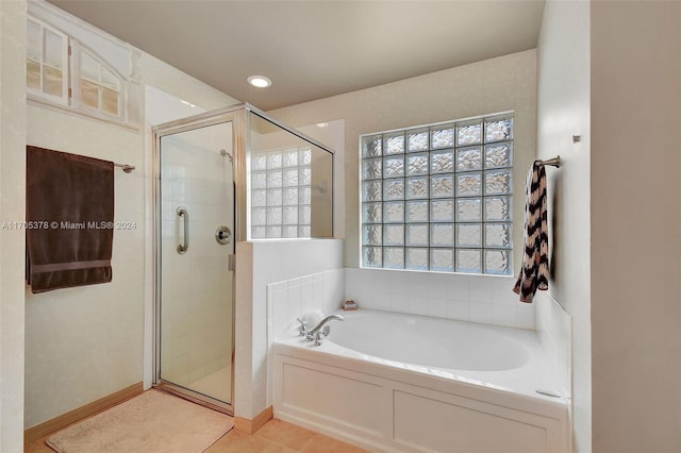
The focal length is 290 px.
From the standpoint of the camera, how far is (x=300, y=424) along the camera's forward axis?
1750 millimetres

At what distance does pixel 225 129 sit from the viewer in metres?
1.89

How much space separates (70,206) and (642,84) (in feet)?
8.42

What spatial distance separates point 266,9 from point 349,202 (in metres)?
1.56

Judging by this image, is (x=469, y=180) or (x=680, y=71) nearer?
(x=680, y=71)

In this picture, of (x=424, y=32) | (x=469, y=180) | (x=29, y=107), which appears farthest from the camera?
(x=469, y=180)

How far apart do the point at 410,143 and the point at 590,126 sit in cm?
175

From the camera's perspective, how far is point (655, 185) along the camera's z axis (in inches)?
31.5

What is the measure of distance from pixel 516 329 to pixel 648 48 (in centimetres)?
186

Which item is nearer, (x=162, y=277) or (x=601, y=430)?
(x=601, y=430)

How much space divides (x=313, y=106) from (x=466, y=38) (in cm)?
147

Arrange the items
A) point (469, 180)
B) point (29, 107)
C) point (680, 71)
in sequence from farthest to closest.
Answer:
point (469, 180) > point (29, 107) > point (680, 71)

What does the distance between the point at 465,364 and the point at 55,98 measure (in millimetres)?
3082

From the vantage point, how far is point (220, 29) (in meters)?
1.93

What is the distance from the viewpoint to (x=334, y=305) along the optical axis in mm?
2559

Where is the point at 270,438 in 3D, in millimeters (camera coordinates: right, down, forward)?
(-395, 1202, 1642)

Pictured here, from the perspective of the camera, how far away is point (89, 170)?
5.74 feet

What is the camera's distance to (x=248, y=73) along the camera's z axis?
245cm

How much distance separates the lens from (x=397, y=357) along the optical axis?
90.0 inches

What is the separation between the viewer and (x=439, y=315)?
2352mm

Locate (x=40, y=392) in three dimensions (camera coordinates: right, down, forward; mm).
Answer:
(-1659, 922, 1605)

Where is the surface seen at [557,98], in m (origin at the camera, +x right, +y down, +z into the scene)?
(1.04, -0.61, 1.39)

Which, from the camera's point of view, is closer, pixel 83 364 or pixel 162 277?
pixel 83 364
